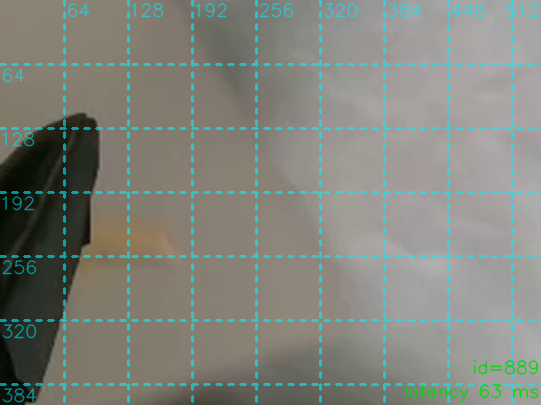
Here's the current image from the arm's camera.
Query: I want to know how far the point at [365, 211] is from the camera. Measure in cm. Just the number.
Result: 77.2
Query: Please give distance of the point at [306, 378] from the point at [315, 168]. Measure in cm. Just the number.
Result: 21.8
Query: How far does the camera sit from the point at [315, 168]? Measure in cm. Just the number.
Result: 79.8
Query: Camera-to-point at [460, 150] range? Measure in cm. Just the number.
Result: 74.9
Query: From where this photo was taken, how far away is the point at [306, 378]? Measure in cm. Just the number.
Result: 76.3
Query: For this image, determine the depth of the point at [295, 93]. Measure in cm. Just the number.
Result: 81.0
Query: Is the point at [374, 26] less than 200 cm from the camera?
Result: Yes.
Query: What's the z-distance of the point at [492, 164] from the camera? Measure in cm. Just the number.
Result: 73.1
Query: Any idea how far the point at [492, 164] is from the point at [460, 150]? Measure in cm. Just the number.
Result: 3.6
